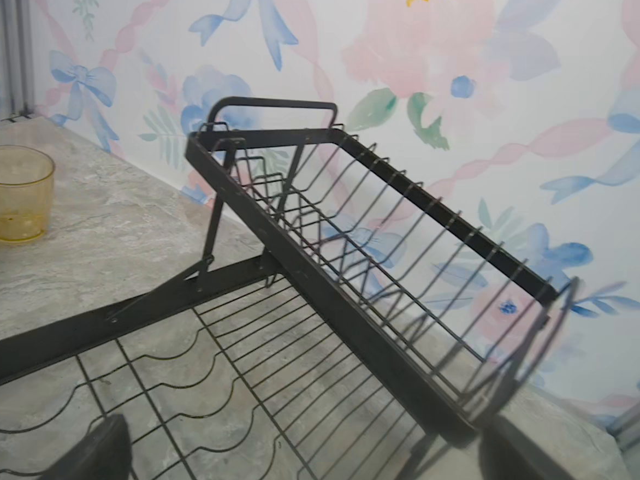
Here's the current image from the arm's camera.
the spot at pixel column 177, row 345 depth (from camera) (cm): 43
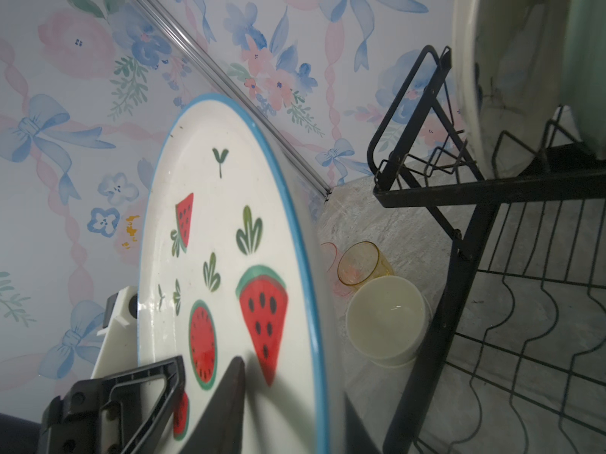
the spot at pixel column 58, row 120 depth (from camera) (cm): 48
